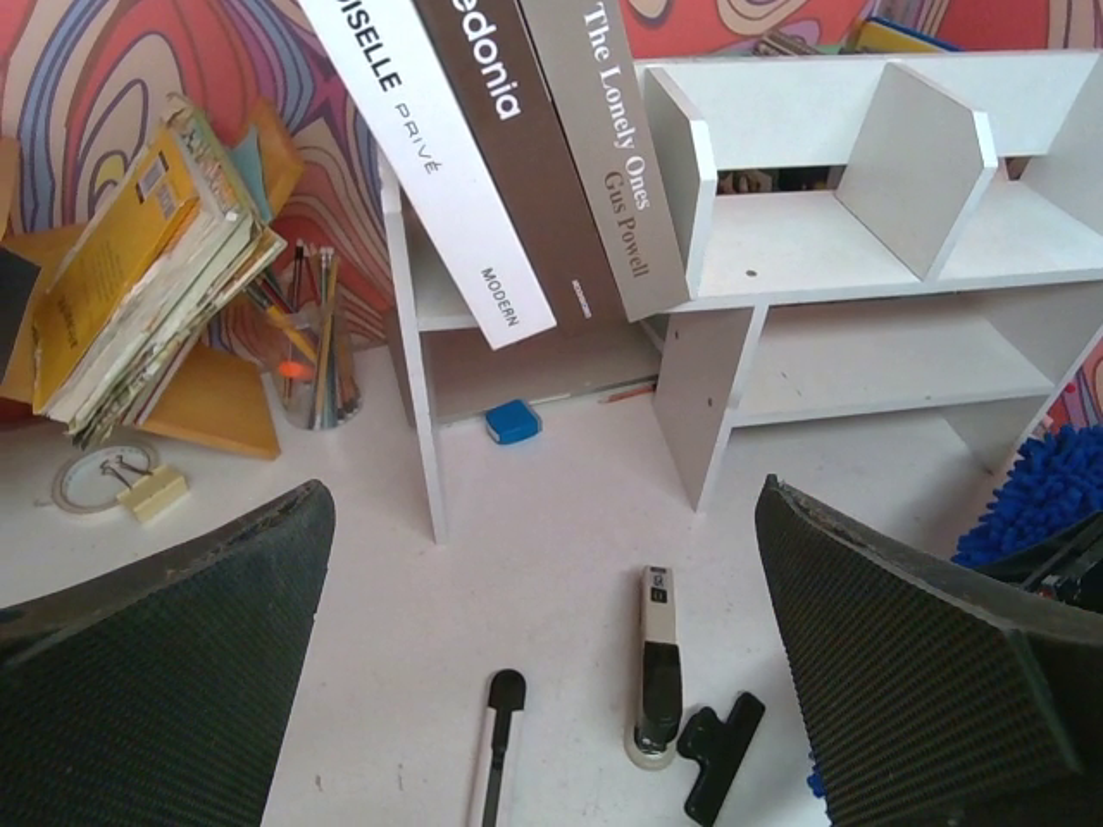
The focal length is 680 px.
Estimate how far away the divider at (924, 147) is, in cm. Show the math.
True size: about 11.0 cm
Endpoints: (874, 235), (954, 96)
Size in pixels = sqrt((954 - 874)^2 + (235 - 96)^2) = 160 px
Distance = focal length * true size / size in pixels = 680 * 11.0 / 160 = 46.8 cm
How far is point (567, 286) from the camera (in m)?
0.401
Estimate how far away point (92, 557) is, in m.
0.592
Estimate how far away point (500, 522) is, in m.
0.632
